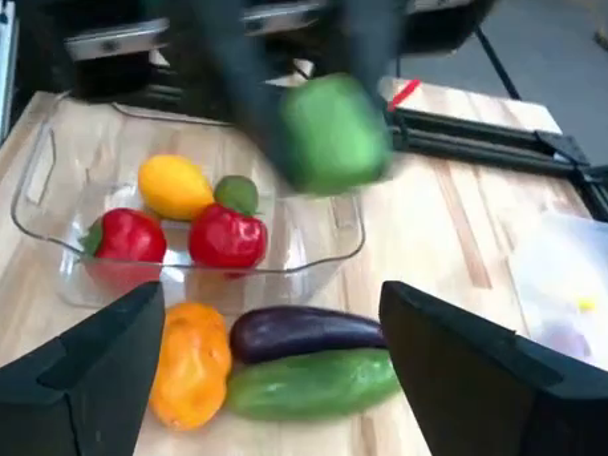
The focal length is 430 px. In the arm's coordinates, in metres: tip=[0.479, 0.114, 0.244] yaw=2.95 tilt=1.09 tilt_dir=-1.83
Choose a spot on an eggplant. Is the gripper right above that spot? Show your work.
Eggplant: at (311, 331)
Going straight down, the gripper lands: below the picture
Offset right in the picture ≈ 0.075 m
Offset up in the picture ≈ 0.111 m
Picture right, in the arm's axes = (cos(yaw), sin(yaw)) = (cos(2.95), sin(2.95)) = (-0.982, 0.190)
Picture up, in the arm's axes = (-sin(yaw), cos(yaw)) = (-0.190, -0.982)
Move = offset right × picture right + offset up × picture up = 0.075 × (-0.982, 0.190) + 0.111 × (-0.190, -0.982) = (-0.095, -0.095) m
Target = tip + move = (0.479, 0.114) + (-0.095, -0.095) = (0.384, 0.019) m
Length of the move = √((-0.095)² + (-0.095)²) = 0.134 m
Lined up (within 0.02 m)? 0.134 ≥ 0.02, so no
